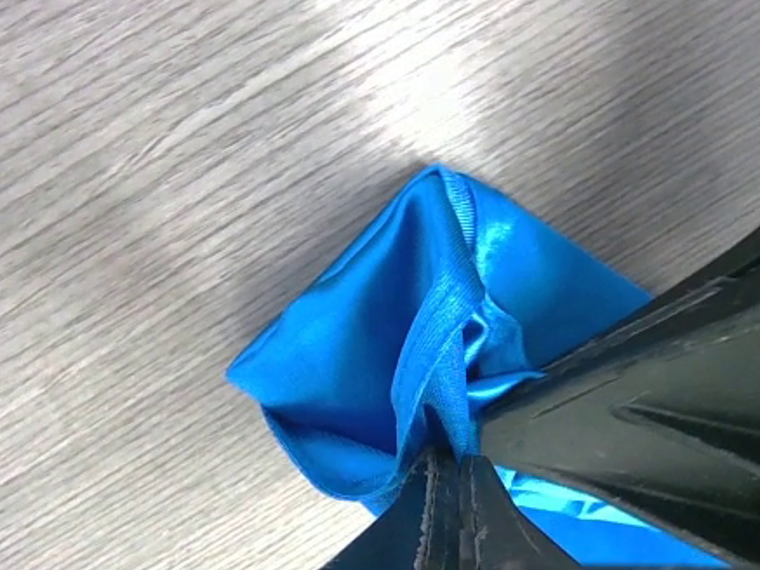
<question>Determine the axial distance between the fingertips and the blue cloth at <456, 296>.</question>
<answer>0.7 in.</answer>
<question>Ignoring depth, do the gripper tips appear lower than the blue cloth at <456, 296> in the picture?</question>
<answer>Yes.</answer>
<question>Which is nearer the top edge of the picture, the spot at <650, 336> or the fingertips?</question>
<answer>The spot at <650, 336>.</answer>
